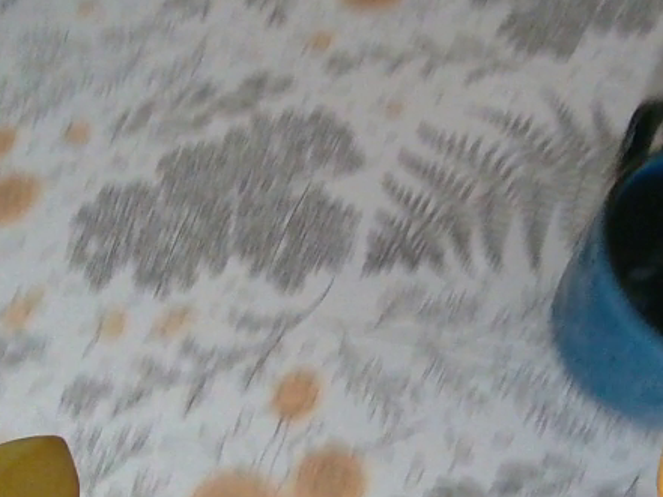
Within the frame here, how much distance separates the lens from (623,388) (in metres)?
0.207

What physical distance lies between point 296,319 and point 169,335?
0.193ft

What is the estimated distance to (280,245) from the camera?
288 millimetres

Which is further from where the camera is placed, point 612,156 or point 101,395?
point 612,156

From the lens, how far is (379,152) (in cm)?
30.8

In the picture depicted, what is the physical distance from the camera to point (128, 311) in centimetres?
28.0

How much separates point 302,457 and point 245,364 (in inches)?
1.89

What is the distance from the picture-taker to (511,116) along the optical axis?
311mm

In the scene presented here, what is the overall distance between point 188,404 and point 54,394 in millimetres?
61

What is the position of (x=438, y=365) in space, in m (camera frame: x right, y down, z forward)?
(0.047, 0.051, 0.256)

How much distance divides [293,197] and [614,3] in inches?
9.04

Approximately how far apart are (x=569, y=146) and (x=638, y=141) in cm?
6.0

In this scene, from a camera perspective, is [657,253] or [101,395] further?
[101,395]

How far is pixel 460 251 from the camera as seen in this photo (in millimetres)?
279

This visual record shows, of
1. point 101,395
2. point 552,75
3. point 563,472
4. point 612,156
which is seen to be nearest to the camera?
point 563,472

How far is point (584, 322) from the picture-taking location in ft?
0.673

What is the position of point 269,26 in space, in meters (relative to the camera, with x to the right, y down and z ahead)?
(-0.037, -0.135, 0.355)

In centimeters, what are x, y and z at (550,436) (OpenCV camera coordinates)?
(9.1, 7.8, 23.9)

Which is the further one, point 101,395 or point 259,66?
point 259,66

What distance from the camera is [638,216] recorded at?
21.9cm

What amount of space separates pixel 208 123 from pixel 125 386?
0.477 feet

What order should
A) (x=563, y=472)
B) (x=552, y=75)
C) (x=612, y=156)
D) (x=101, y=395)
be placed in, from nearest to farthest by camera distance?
(x=563, y=472), (x=101, y=395), (x=612, y=156), (x=552, y=75)

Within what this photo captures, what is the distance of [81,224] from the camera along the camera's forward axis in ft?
0.994
